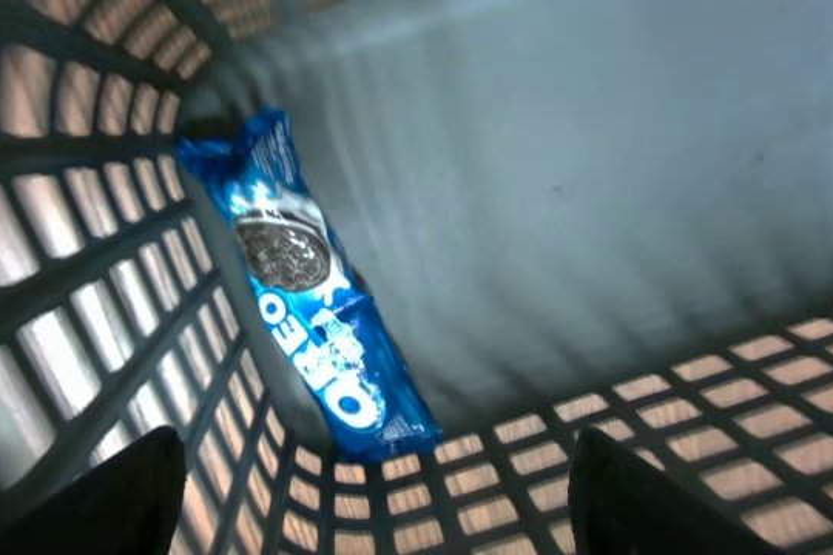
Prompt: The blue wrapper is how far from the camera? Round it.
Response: The blue wrapper has a depth from the camera of 0.24m.

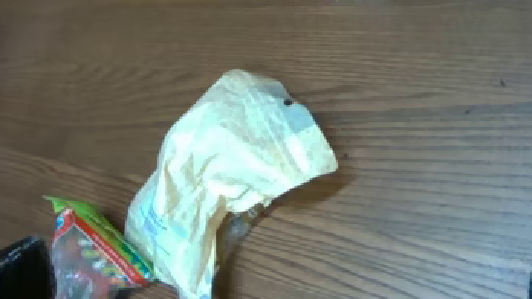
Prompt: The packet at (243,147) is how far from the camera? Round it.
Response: The packet at (243,147) has a depth from the camera of 0.40m.

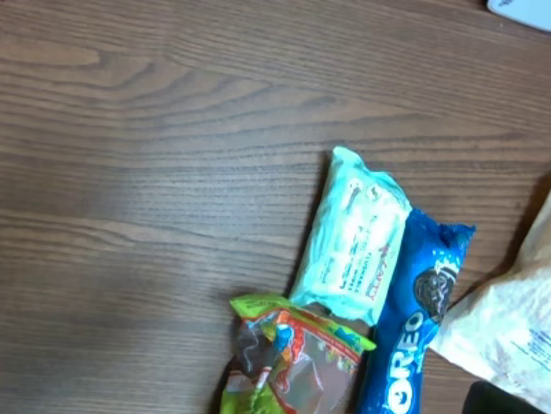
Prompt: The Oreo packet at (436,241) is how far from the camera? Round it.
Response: The Oreo packet at (436,241) has a depth from the camera of 0.34m.

